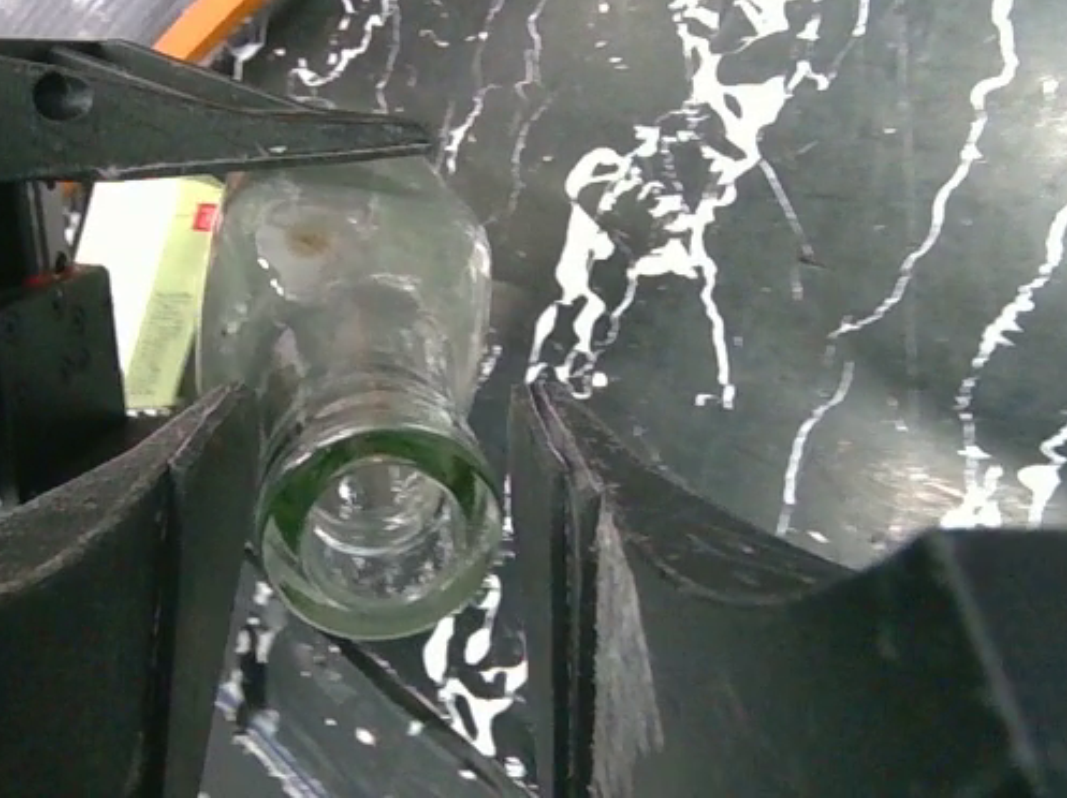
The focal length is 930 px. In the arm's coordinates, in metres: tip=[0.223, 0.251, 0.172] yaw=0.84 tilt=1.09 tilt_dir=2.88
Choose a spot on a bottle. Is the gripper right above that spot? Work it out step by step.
Bottle: at (348, 277)
Where the gripper would land: (386, 402)
Offset right in the image ≈ -0.018 m
Offset up in the image ≈ 0.022 m
Image right, in the arm's axes = (cos(yaw), sin(yaw)) = (cos(0.84), sin(0.84)) = (0.667, 0.745)
Image up, in the arm's axes = (-sin(yaw), cos(yaw)) = (-0.745, 0.667)
Move = offset right * image right + offset up * image up = -0.018 * (0.667, 0.745) + 0.022 * (-0.745, 0.667) = (-0.028, 0.001) m
New position = tip + move = (0.223, 0.251) + (-0.028, 0.001) = (0.195, 0.252) m
Distance to move = sqrt((-0.028)^2 + 0.001^2) = 0.028 m
Lined up (within 0.02 m)? 0.028 >= 0.02, so no
